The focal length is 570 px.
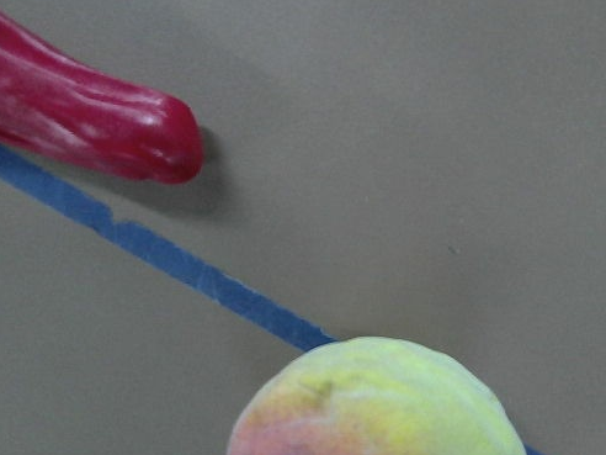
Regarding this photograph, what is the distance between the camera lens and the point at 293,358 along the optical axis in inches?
7.45

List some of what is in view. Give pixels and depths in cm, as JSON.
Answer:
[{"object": "red chili pepper", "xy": [60, 106], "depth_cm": 15.9}]

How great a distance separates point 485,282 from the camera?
18.3cm

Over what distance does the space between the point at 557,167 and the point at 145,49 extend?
0.449 ft

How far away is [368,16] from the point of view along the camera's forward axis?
0.18 metres

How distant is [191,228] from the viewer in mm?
187

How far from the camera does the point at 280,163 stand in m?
0.18

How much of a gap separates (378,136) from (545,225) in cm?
6.1

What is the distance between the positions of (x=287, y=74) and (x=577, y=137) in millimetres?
94

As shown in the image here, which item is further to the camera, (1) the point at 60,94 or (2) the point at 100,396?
(2) the point at 100,396

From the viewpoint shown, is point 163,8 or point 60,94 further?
point 163,8

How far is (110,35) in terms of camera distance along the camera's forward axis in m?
0.18

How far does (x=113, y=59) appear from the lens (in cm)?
18.4

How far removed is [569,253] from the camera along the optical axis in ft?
0.59

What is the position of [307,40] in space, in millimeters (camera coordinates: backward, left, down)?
(-179, -1, -60)

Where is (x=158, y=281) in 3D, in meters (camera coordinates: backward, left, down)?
(-0.190, 0.047, 0.018)
